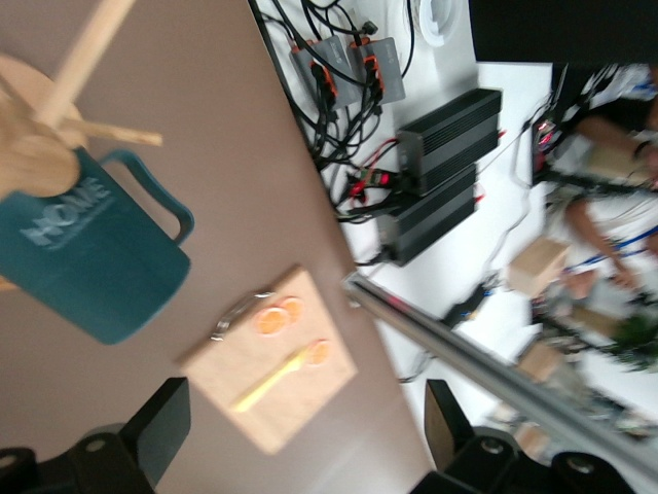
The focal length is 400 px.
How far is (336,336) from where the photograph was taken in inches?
30.29

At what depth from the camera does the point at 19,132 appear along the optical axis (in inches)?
6.13

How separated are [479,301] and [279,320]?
27.67 inches

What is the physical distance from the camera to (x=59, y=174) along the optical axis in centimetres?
15.9

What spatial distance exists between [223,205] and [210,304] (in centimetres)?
14.8

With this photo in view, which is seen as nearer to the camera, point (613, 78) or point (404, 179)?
point (404, 179)

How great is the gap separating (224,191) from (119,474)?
1.527 feet

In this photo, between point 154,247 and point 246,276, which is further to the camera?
point 246,276

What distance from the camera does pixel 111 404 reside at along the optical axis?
0.534m

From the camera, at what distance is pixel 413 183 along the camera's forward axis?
0.720m

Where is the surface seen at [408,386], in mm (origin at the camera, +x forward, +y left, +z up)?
(1087, -209, -369)

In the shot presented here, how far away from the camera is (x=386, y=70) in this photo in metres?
0.573

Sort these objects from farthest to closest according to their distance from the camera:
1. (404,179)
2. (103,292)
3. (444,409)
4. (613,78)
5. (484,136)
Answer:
1. (613,78)
2. (484,136)
3. (404,179)
4. (103,292)
5. (444,409)

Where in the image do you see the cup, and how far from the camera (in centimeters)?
[86,258], 19.0 centimeters

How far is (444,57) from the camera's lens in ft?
2.323

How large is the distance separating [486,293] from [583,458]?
1.128 metres

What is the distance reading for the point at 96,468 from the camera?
0.309 feet

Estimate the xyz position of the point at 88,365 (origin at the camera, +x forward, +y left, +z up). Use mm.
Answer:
(495, 305, -143)
